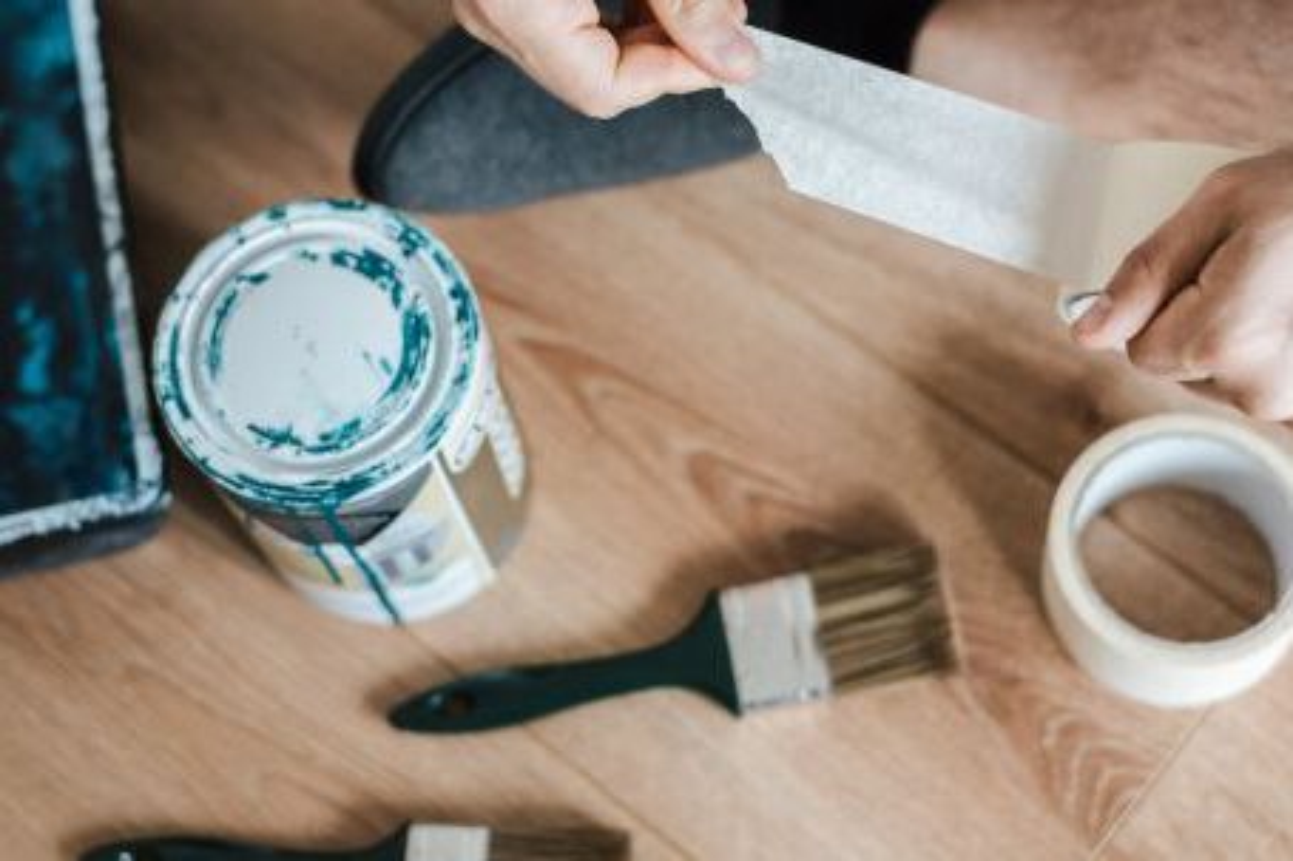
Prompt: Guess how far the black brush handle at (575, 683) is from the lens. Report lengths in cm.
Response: 93.8 cm

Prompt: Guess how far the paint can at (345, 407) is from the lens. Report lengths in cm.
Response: 85.1 cm

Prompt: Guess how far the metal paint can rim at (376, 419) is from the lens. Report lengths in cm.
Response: 84.9 cm

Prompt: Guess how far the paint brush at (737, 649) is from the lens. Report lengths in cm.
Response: 93.5 cm

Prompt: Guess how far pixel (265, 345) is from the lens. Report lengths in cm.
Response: 86.0 cm

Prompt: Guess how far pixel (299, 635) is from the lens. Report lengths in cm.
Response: 97.1 cm

